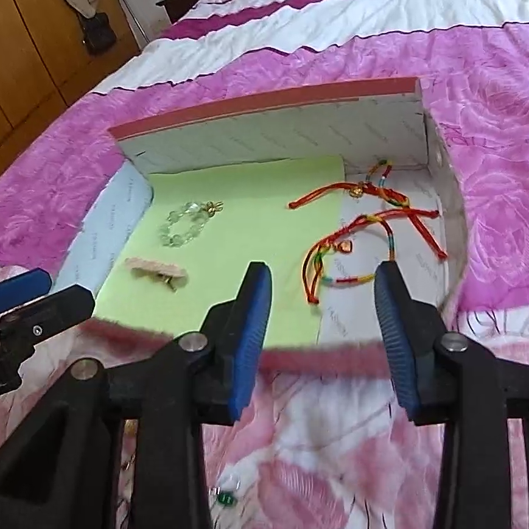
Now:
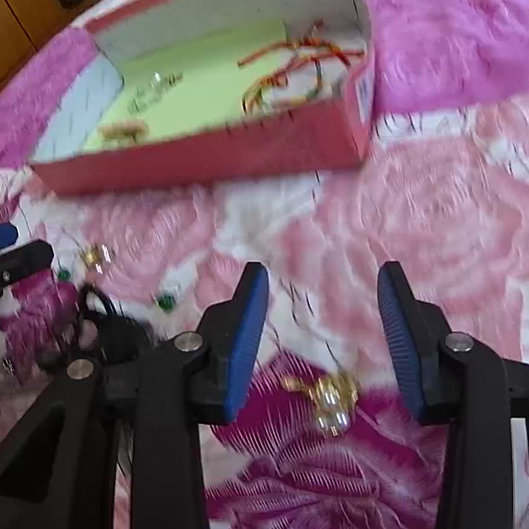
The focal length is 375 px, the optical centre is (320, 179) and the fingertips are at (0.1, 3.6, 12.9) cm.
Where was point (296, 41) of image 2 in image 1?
[358, 185]
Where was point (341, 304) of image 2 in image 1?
[417, 526]
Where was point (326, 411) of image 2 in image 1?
out of view
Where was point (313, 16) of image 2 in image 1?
[378, 156]
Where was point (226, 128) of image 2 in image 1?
[298, 348]
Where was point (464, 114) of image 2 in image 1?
out of view
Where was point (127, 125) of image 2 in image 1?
[162, 268]
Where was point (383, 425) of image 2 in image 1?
out of view
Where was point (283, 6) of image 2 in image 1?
[344, 141]
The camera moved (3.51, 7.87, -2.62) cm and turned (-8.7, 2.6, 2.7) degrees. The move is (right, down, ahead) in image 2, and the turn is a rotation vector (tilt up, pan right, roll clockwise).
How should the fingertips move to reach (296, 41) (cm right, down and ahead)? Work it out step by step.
In image 1: (358, 185)
Lens distortion: too large to triangulate
Depth ≈ 30.8 cm
Right of the camera ≈ -2.1 cm
Down from the camera ≈ -11.9 cm
Offset = (right, down, depth) - fingertips = (-2.1, -11.9, 30.8) - (0.1, 3.6, 12.9) = (-2.2, -15.5, 17.9) cm
Is that point where the fingertips would close? no
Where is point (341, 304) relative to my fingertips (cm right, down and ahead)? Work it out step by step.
In image 1: (417, 526)
Lens distortion: too large to triangulate
Depth ≈ 15.6 cm
Right of the camera ≈ 0.9 cm
Down from the camera ≈ 5.4 cm
Offset = (right, down, depth) - fingertips = (0.9, 5.4, 15.6) - (0.1, 3.6, 12.9) = (0.8, 1.8, 2.7) cm
Is that point where the fingertips would close? no
